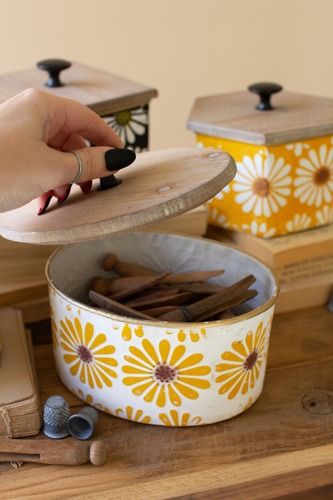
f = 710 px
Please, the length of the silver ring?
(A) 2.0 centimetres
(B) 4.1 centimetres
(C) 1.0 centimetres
A
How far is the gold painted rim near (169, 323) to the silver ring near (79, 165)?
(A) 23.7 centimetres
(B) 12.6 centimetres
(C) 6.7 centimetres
B
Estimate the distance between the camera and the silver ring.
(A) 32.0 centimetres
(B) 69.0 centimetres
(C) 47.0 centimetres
C
